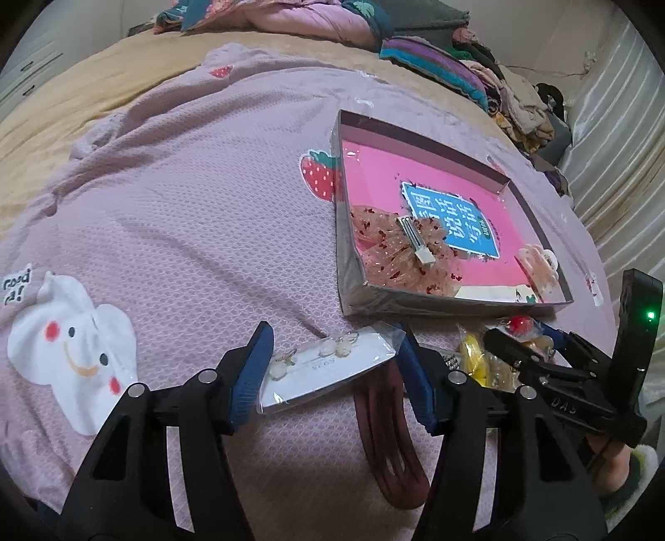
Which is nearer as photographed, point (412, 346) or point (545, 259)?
point (412, 346)

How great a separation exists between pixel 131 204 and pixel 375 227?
7.81 inches

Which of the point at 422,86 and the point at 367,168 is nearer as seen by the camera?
the point at 367,168

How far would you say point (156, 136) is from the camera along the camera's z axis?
0.191 metres

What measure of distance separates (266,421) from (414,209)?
223 mm

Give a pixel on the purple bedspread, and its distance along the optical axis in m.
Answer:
(174, 217), 0.162 m

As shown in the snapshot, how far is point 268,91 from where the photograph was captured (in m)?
0.277

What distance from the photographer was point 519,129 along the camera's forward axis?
1238 millimetres

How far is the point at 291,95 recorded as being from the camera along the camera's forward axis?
29.7 cm

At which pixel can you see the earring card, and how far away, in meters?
(328, 368), 0.112 meters

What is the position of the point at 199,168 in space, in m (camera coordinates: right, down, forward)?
(-0.119, -0.087, 0.196)

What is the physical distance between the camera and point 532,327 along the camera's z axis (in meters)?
0.172

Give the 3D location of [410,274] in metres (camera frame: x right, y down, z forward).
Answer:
(0.052, 0.006, 0.166)

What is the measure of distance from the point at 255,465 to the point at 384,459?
0.074 meters

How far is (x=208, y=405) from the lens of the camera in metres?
0.060

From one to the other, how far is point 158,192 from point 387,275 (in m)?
0.192

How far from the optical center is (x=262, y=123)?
0.248 metres

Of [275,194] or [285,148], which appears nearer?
[275,194]

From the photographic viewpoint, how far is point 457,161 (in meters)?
0.313
